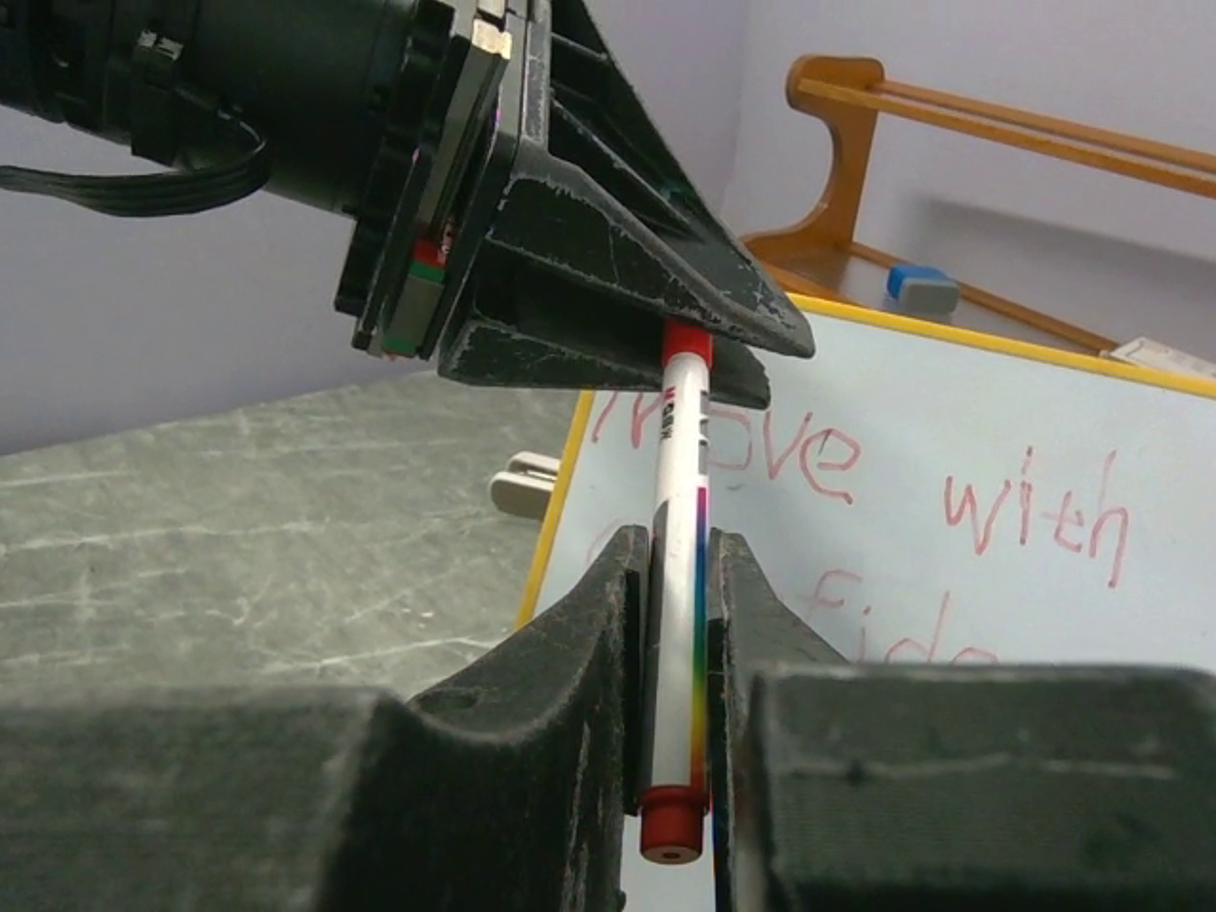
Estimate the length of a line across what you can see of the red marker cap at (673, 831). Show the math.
Real size: about 1.0 cm
Edge pixels: (673, 787), (673, 863)
Apparent size = 863 - 787 = 76 px
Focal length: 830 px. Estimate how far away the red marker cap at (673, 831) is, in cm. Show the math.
Depth = focal length * real size / apparent size = 830 * 1.0 / 76 = 10.9 cm
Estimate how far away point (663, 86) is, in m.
0.83
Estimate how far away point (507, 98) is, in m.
0.15
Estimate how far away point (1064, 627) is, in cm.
30.8
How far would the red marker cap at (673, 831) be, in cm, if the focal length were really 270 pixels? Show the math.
Depth = focal length * real size / apparent size = 270 * 1.0 / 76 = 3.6 cm
